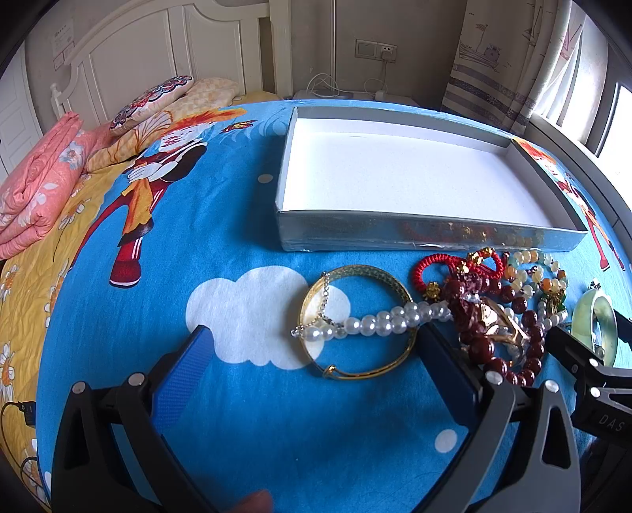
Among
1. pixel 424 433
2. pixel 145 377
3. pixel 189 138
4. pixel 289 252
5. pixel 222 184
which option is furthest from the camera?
pixel 189 138

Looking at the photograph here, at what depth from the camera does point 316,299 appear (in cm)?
12.5

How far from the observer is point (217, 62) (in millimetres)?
711

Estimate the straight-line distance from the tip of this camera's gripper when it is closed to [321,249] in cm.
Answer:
4.2

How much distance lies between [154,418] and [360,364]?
0.09m

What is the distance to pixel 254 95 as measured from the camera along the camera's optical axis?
0.80 metres

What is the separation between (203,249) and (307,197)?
3.15 inches

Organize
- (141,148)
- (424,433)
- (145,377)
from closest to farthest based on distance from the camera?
(145,377), (424,433), (141,148)

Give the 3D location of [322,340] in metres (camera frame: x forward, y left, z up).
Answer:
(0.113, -0.004, -0.039)

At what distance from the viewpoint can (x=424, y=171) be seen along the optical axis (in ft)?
0.64

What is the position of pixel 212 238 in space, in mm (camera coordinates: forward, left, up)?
(154, 69, 15)

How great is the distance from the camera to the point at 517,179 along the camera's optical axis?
0.676 feet

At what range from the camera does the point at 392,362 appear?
0.10 m

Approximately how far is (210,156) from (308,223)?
17.0 centimetres

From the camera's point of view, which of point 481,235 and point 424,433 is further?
point 481,235

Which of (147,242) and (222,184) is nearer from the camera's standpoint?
(147,242)

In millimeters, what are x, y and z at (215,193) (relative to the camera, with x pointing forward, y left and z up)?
(182, 81, 54)

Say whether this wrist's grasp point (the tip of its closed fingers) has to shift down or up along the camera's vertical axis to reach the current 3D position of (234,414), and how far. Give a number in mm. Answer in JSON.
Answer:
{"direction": "down", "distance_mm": 36}

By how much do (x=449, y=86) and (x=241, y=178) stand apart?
34.72 inches

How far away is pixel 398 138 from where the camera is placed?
234 mm

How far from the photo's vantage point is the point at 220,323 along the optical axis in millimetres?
119

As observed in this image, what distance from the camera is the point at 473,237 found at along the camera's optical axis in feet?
0.42

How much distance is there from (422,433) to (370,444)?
0.082 feet

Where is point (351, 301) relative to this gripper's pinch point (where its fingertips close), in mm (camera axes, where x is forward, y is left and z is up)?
(-6, -19, 13)

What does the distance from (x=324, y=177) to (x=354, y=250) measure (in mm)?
74

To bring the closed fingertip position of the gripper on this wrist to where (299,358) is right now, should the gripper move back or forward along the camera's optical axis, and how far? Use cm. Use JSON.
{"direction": "back", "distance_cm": 2.2}

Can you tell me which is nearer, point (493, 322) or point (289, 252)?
point (493, 322)
